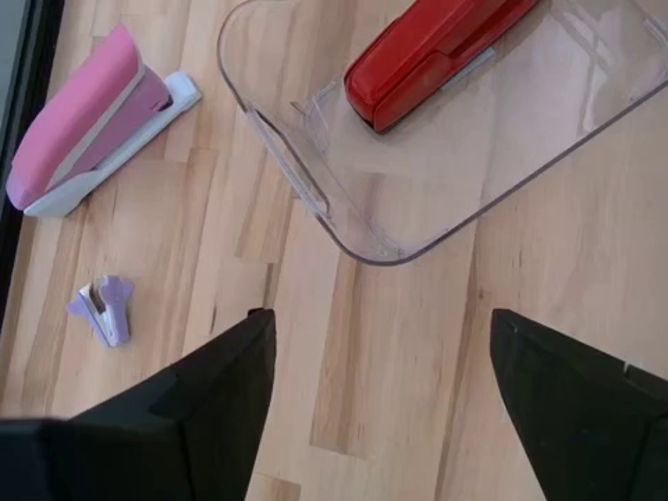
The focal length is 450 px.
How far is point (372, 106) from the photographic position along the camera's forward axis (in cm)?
29.0

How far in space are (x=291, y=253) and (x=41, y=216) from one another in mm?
215

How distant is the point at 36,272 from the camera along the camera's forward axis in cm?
39.4

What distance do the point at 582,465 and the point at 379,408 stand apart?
0.830 feet

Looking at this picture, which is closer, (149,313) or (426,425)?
(426,425)

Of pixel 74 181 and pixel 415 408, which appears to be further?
pixel 74 181

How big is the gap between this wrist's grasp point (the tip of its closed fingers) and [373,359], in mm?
216

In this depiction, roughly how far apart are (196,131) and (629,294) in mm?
336

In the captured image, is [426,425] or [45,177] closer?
[426,425]

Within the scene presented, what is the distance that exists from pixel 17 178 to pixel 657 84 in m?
0.460

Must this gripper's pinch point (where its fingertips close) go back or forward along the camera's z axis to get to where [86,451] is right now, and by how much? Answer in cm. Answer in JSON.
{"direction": "back", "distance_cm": 6.8}

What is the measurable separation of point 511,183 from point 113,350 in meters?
0.332

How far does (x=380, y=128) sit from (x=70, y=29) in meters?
0.310

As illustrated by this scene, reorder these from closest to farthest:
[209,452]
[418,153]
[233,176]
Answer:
[209,452]
[418,153]
[233,176]

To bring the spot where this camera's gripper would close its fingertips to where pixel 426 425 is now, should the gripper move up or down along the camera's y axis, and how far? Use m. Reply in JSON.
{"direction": "down", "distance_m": 0.099}

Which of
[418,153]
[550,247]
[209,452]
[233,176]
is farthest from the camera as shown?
[233,176]

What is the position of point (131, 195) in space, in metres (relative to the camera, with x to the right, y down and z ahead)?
(-0.168, -0.046, 0.378)

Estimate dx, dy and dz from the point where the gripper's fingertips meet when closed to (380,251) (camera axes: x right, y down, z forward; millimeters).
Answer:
(20, -20, 214)

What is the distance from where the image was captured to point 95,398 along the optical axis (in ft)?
1.209

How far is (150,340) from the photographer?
0.361 meters

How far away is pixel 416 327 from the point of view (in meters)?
0.311

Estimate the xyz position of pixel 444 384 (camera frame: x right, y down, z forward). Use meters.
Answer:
(0.075, 0.091, 0.303)

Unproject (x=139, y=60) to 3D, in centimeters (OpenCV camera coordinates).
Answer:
(-13.0, -12.7, 30.4)

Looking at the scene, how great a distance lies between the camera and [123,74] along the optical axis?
1.001 feet

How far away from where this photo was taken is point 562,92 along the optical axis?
0.989ft

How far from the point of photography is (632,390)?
0.065m

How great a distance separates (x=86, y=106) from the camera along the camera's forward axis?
31.3cm
